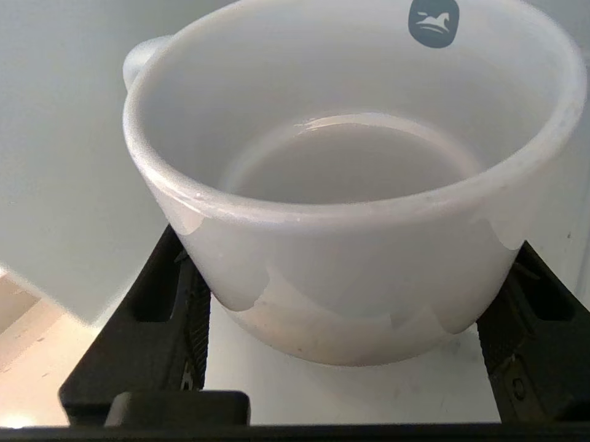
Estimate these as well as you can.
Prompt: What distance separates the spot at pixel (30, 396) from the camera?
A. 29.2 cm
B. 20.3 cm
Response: B

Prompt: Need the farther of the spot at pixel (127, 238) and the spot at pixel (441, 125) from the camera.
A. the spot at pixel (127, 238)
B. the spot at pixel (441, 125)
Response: A

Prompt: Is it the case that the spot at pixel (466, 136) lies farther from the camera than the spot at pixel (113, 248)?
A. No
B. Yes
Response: A

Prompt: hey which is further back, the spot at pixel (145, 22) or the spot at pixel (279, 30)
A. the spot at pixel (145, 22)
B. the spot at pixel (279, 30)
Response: A

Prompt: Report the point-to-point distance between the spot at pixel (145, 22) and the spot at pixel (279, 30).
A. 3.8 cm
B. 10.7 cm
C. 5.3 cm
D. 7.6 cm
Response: D

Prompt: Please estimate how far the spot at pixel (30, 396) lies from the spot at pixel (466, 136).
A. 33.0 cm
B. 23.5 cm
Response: B

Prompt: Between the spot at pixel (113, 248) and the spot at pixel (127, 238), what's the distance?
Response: 0.8 cm

